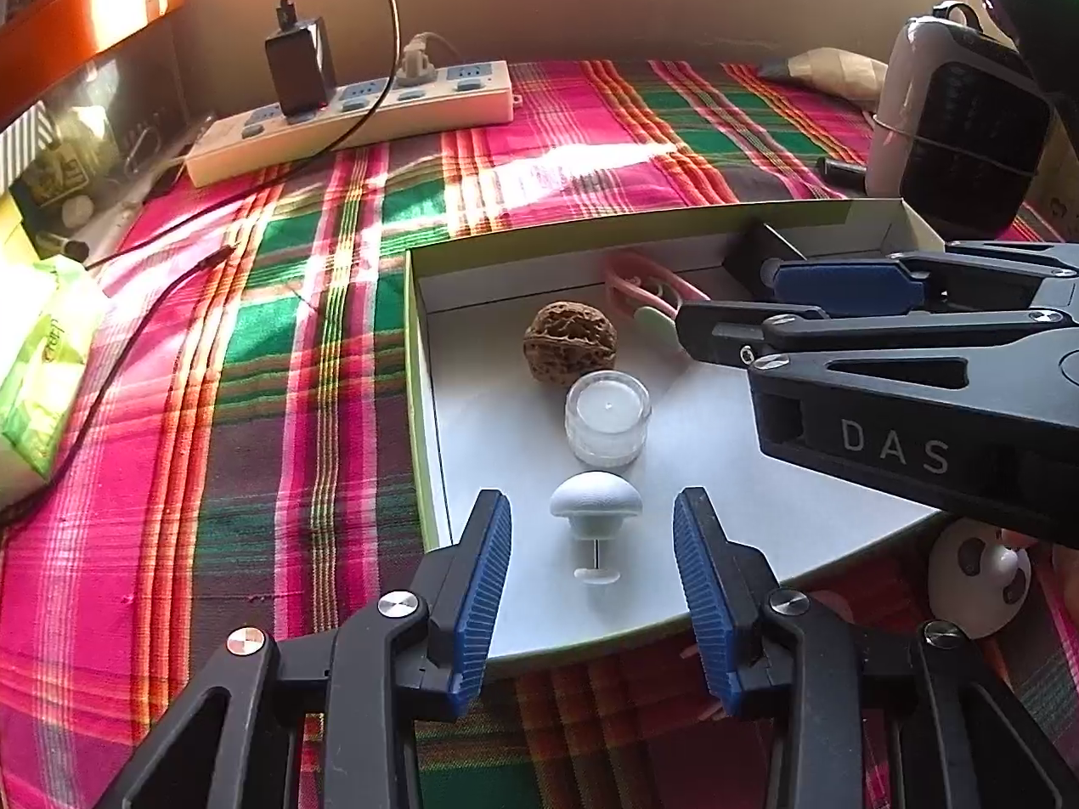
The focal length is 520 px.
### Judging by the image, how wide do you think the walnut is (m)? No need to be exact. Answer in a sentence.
A gripper closing on the walnut needs an opening of about 0.03 meters.

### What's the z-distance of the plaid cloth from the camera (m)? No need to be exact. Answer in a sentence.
The camera depth at the plaid cloth is 0.16 meters.

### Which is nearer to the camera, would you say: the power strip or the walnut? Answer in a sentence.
Between the power strip and the walnut, the one more in the foreground is the walnut.

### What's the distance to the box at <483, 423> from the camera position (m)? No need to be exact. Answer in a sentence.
The camera sees the box at <483, 423> at a depth of 0.18 meters.

